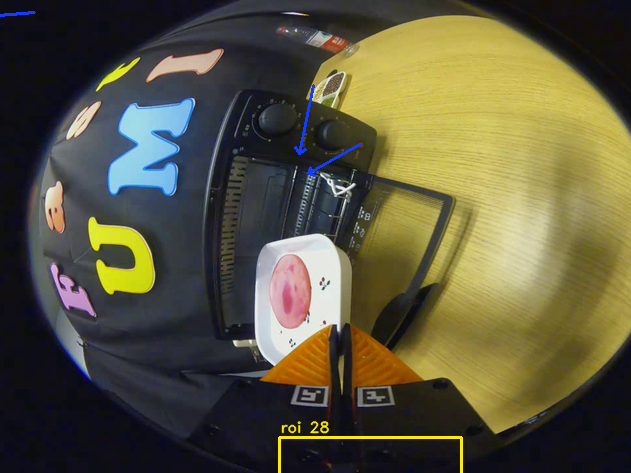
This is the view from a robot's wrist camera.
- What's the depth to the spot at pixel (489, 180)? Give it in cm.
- I'd estimate 12.6cm.
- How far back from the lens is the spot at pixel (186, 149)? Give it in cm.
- 51.3cm or so.
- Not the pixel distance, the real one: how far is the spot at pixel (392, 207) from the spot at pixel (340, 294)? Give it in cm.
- 13.6cm or so.
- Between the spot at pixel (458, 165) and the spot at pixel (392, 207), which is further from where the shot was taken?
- The spot at pixel (392, 207) is further away.
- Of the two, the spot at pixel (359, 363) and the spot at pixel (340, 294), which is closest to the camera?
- The spot at pixel (359, 363), it seems.
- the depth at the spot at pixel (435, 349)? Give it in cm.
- It's about 15.0cm away.
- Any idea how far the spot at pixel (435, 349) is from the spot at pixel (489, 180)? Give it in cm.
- My estimate is 18.7cm.
